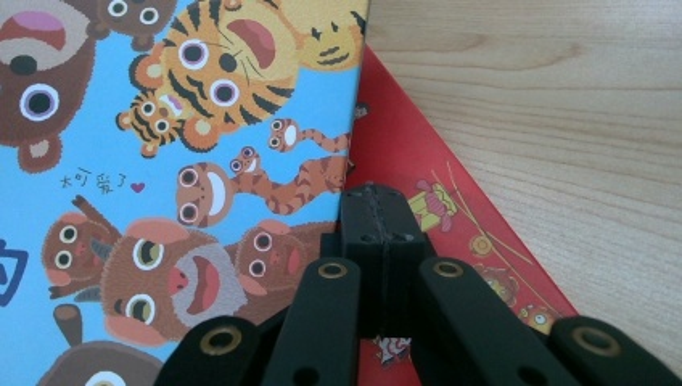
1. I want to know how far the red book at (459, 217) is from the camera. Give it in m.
Approximately 0.108 m.
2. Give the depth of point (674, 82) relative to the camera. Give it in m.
Approximately 0.109 m.
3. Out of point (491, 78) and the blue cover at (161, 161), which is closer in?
The blue cover at (161, 161).
